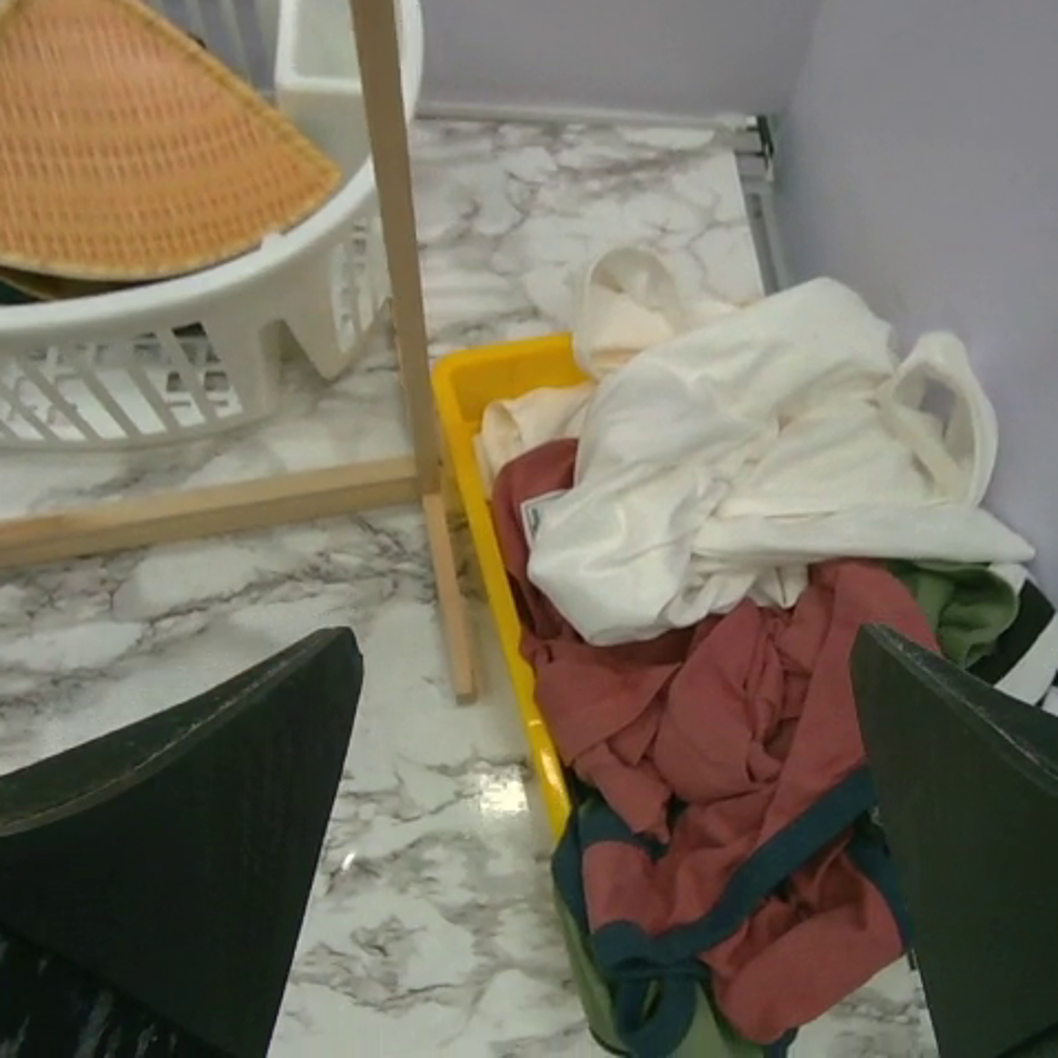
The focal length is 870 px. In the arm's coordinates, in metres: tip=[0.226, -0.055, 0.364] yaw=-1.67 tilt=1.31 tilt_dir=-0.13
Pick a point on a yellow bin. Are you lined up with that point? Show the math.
Yellow bin: pixel (481, 377)
Going straight down, the gripper lands at: (533, 847)
Offset right in the image: about -0.044 m
Offset up in the image: about 0.264 m
Image right, in the arm's axes = (cos(yaw), sin(yaw)) = (cos(-1.67), sin(-1.67)) = (-0.099, -0.995)
Image up, in the arm's axes = (-sin(yaw), cos(yaw)) = (0.995, -0.099)
Move = offset right * image right + offset up * image up = -0.044 * (-0.099, -0.995) + 0.264 * (0.995, -0.099) = (0.267, 0.018) m
Goal = tip + move = (0.226, -0.055) + (0.267, 0.018) = (0.493, -0.037) m
Length of the move = sqrt(0.267^2 + 0.018^2) = 0.268 m
Lined up (within 0.02 m)? 0.268 >= 0.02, so no
